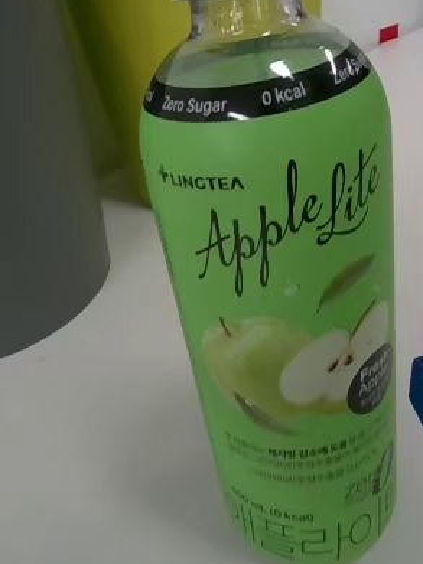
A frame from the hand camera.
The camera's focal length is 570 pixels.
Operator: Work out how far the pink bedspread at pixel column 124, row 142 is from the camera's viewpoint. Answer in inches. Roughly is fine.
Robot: no pink bedspread in this image
